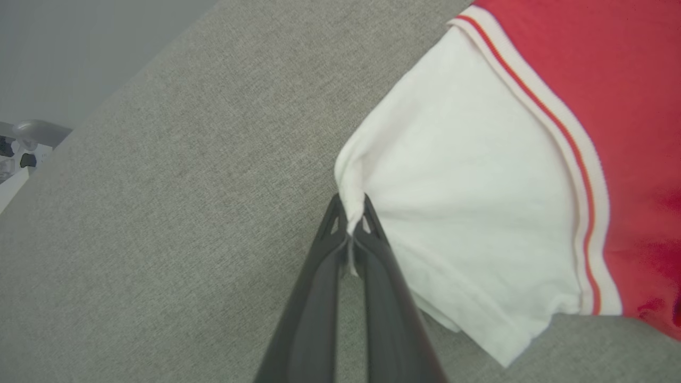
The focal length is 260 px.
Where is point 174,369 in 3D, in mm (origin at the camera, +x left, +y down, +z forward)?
(99, 112, 149)

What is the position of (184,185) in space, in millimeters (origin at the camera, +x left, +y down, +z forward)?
(99, 2, 163)

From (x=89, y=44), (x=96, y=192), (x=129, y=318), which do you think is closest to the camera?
(x=129, y=318)

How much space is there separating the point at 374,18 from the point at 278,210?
0.424 ft

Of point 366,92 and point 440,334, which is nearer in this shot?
point 440,334

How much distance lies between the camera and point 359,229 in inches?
3.46

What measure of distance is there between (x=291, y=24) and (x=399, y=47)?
7.4 centimetres

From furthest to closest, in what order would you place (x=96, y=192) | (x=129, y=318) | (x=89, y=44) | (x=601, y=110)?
(x=89, y=44) > (x=96, y=192) > (x=129, y=318) > (x=601, y=110)

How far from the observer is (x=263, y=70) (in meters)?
0.166

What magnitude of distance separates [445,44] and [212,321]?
0.674 ft

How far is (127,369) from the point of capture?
0.155m

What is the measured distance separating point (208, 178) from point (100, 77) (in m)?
0.400

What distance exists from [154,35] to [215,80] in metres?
0.328

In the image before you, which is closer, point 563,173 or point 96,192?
point 563,173

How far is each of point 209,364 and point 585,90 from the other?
0.252 m

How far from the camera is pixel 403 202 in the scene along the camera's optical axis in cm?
12.3

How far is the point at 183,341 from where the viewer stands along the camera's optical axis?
150 mm

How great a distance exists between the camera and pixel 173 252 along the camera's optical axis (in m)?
0.157

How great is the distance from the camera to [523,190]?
125mm

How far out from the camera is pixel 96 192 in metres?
0.179

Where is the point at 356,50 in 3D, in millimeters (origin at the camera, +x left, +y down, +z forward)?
(-10, -80, 155)

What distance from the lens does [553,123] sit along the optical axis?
12.7 cm

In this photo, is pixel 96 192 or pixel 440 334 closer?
pixel 440 334
